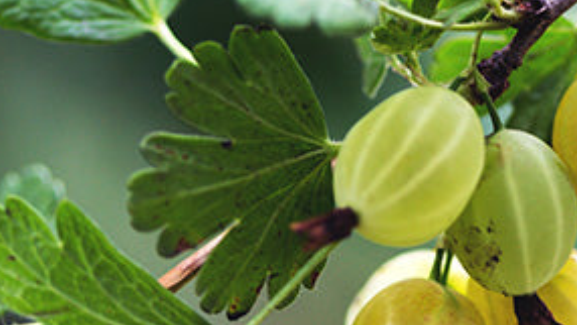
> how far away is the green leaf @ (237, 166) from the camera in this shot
15.5 cm.
